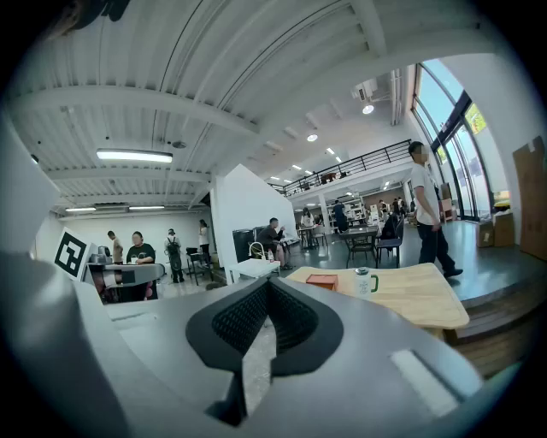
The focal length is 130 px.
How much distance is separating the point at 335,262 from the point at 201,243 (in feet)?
12.866

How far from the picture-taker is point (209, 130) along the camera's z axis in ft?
5.496

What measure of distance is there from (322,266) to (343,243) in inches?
80.91

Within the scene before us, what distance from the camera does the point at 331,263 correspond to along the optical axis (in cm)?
252.3

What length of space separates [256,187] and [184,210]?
10.478ft

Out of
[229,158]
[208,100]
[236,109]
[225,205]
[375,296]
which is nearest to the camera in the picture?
[375,296]

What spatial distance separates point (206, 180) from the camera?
2983mm

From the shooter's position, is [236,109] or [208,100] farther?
[236,109]

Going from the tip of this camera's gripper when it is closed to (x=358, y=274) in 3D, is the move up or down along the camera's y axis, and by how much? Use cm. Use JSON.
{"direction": "down", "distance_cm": 26.7}

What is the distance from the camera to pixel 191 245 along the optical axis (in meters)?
4.702

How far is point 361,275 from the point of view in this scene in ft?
1.931

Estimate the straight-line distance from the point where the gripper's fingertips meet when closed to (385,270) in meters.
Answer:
1.328

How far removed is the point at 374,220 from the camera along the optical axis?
13.056 ft

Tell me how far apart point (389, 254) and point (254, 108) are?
3507 mm

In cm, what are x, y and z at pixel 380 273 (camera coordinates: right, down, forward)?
(92.6, 49.4, 86.9)

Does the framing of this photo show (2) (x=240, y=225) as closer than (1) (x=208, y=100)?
No

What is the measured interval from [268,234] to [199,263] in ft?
9.352

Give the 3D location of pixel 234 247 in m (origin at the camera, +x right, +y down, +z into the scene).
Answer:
(-0.830, 0.705, 2.755)

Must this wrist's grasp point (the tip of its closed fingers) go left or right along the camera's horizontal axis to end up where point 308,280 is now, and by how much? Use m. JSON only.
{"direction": "right", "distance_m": 0.312}

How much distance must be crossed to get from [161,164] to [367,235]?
401.8 centimetres

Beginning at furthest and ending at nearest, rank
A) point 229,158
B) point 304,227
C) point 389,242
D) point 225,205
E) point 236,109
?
point 304,227 > point 225,205 > point 229,158 > point 389,242 > point 236,109

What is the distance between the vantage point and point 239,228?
3.295 metres

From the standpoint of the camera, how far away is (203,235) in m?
3.957

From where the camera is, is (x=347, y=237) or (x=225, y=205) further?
(x=225, y=205)

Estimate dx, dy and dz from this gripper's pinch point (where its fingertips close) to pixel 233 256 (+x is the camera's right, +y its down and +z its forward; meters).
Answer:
(-0.826, 0.824, 2.572)

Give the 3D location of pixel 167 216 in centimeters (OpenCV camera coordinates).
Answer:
(-421.9, 5.3, 438.9)

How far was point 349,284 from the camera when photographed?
886 mm
